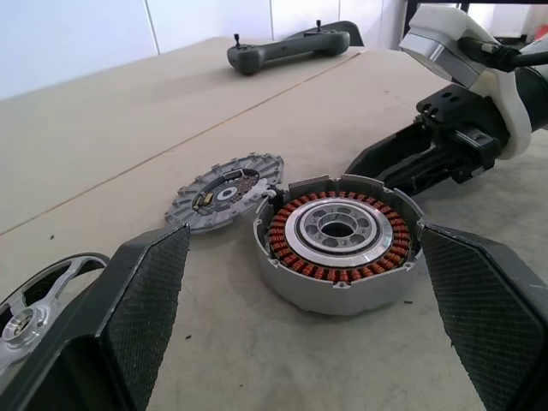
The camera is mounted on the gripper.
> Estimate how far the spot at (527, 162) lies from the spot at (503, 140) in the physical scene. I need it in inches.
3.3 in.
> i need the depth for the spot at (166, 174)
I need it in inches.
11.2 in.
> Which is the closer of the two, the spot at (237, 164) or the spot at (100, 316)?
The spot at (100, 316).
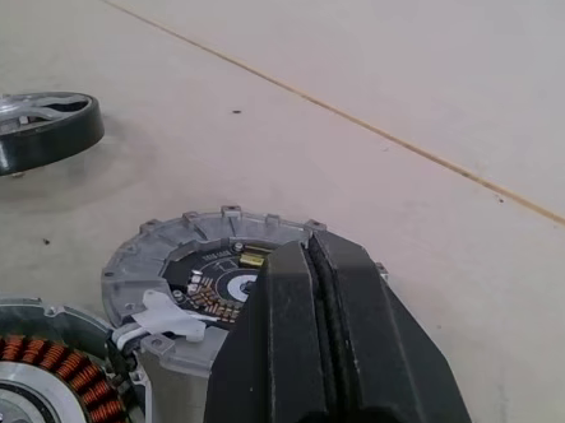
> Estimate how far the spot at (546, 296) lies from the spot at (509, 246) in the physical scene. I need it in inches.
0.9 in.
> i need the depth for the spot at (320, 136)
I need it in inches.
9.3 in.
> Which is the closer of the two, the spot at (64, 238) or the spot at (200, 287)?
The spot at (200, 287).
